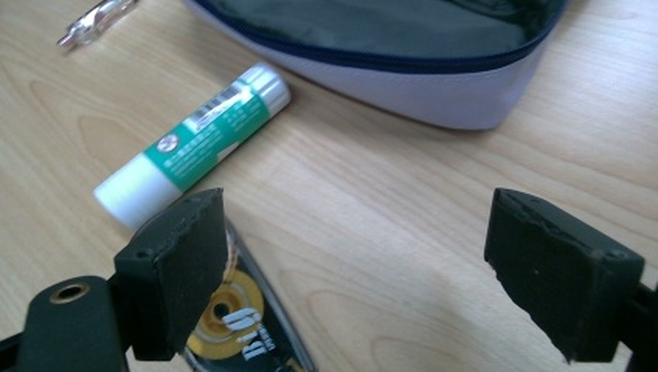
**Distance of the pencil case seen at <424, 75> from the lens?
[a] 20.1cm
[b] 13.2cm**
b

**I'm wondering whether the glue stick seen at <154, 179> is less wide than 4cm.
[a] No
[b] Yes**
b

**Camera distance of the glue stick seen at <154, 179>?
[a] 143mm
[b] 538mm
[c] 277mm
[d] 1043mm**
a

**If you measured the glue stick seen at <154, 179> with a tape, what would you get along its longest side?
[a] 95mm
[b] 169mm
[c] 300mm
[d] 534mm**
a

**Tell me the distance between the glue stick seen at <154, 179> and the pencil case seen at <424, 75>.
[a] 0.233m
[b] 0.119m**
b

